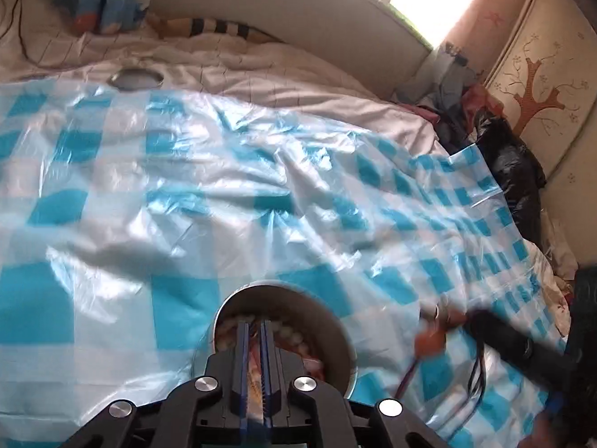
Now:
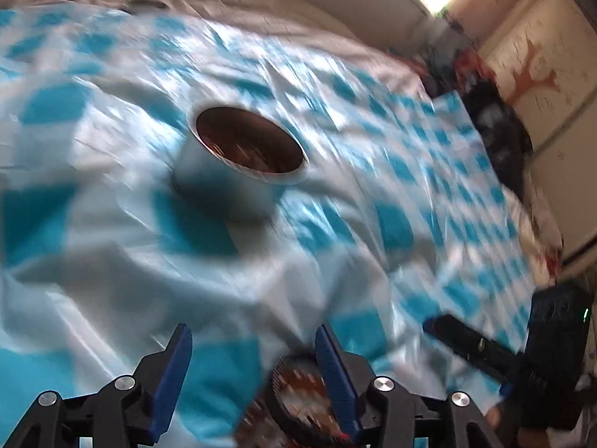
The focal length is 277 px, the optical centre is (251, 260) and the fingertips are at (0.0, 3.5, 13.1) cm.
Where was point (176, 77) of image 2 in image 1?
[178, 210]
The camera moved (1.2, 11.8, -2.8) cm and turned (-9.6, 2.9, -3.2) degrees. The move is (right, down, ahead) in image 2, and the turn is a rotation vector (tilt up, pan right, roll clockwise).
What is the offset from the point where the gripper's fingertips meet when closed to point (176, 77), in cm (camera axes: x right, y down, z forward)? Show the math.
In image 1: (178, 210)
Lens distortion: too large to triangulate
Depth ≈ 24.2 cm
Right of the camera ≈ -8.0 cm
Down from the camera ≈ -19.5 cm
From the fingertips = (right, down, depth) - fingertips = (-8.0, -19.5, 24.2) - (0.0, 3.5, 13.1) = (-8.0, -23.0, 11.1) cm
Between the fingers? no
